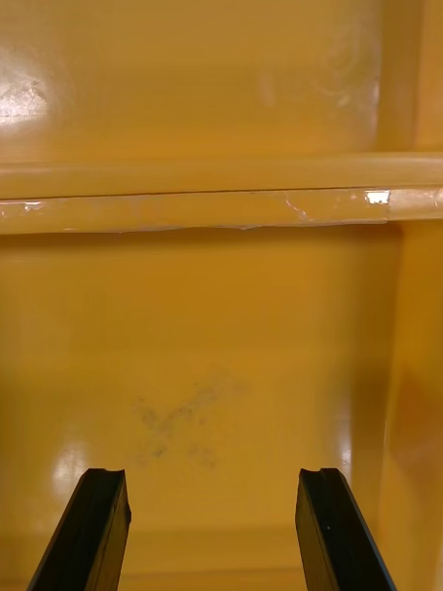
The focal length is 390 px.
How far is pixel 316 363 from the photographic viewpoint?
262 millimetres

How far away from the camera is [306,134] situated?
0.228 m

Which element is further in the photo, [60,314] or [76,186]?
[60,314]

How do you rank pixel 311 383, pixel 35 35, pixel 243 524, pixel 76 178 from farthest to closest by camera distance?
pixel 243 524, pixel 311 383, pixel 35 35, pixel 76 178

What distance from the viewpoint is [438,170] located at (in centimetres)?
17.2

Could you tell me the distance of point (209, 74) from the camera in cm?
21.8

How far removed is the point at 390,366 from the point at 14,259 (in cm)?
25.8

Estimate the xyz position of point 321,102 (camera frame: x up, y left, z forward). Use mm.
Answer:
(113, -59, 225)

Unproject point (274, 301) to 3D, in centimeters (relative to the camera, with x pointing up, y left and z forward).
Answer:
(-0.4, -3.4, 25.1)

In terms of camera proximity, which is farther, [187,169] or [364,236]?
[364,236]

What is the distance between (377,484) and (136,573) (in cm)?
19.7

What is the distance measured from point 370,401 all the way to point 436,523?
0.257ft

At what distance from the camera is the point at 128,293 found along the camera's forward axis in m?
0.246

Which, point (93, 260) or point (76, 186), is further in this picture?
point (93, 260)

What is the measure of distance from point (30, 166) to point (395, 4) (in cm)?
21.6

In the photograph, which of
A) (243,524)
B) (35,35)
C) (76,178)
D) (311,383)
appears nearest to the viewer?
(76,178)

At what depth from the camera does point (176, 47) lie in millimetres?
214

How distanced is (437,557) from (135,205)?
272mm

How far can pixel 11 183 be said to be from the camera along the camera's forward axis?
167 millimetres

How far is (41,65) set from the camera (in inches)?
8.39

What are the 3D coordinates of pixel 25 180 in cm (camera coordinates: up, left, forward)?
(5.1, 8.7, 16.7)

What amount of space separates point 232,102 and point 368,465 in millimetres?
265

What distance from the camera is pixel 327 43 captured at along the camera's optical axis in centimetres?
21.7
